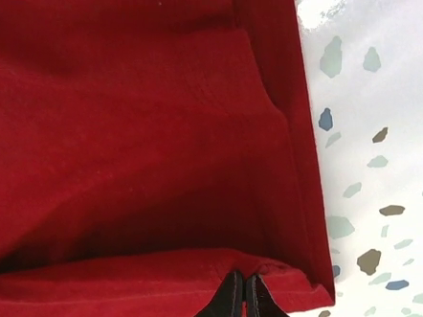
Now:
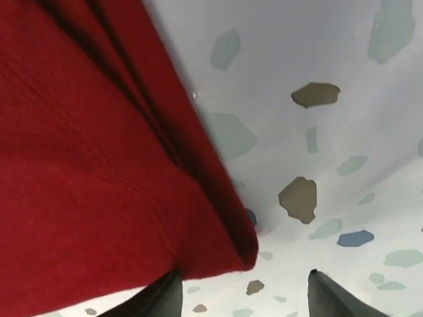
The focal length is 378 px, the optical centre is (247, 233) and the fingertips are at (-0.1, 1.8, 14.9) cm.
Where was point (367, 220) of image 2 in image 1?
[406, 273]
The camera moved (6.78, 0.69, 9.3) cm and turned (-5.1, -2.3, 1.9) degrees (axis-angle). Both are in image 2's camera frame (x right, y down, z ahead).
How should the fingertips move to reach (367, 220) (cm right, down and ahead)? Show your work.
Same point in image 1: (406, 273)
Lens distortion: small
Corrected for the turn = (406, 273) rotated by (5.1, 2.3, -1.9) degrees = (424, 234)
Disparity in x = 424 - 367 = 57 px
Pixels from centre = 424 - 247 = 177 px
Depth = (focal length * move right - pixels from centre * move ahead) / disparity = (378 * 6.78 - 177 * 9.3) / 57 = (2562.84 - 1646.1) / 57 = 916.74 / 57 = 16.1 cm
Right of the camera = (x - centre x) * depth / focal length = (367 - 247) * 16.1 / 378 = 5.1 cm
Down from the camera = (y - centre y) * depth / focal length = (220 - 233) * 16.1 / 378 = -0.6 cm
From the fingertips = (right, down, depth) - fingertips = (5.1, -0.6, 16.1) - (-0.1, 1.8, 14.9) = (5.2, -2.4, 1.2) cm
Would closing now pinch that exact spot? no
